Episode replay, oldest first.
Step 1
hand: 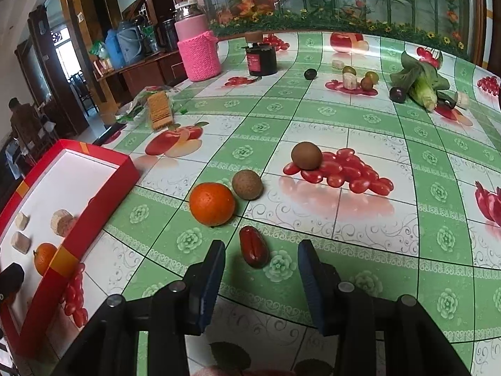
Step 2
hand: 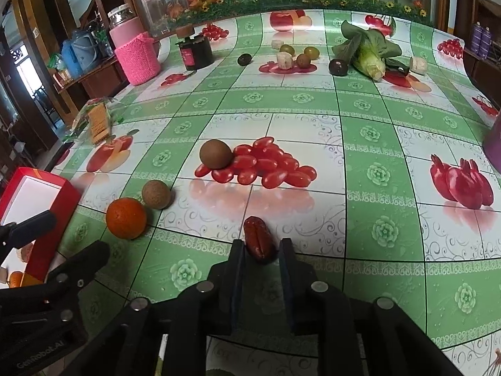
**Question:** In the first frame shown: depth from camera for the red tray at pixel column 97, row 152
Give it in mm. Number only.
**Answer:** 221

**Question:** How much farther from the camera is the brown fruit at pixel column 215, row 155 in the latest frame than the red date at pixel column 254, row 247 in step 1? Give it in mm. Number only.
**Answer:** 31

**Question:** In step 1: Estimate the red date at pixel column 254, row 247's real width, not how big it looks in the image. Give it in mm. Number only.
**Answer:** 17

